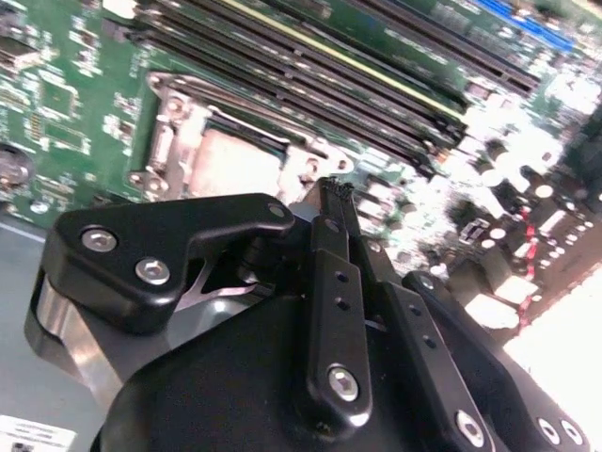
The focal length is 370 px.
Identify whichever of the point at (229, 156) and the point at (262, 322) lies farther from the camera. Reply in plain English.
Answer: Between the point at (229, 156) and the point at (262, 322), the one lying at greater depth is the point at (229, 156).
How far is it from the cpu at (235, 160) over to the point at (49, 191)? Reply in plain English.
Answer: Straight-line distance, the cpu at (235, 160) to the point at (49, 191): 11.8 cm.
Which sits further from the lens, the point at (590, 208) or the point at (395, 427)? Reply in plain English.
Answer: Out of the point at (395, 427) and the point at (590, 208), the one further from the camera is the point at (590, 208).
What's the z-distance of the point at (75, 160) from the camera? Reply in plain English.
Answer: Looking through the camera, the point at (75, 160) is about 19.8 cm away.
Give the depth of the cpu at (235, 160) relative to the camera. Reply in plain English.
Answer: The camera sees the cpu at (235, 160) at a depth of 17.9 cm.
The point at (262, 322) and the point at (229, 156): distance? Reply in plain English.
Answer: Taking depth into account, the point at (262, 322) and the point at (229, 156) are 11.7 cm apart.
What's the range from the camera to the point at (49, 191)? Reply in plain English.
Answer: The point at (49, 191) lies at roughly 21.1 cm from the camera.
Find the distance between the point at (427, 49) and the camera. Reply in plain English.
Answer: The distance from the camera to the point at (427, 49) is 15.2 cm.
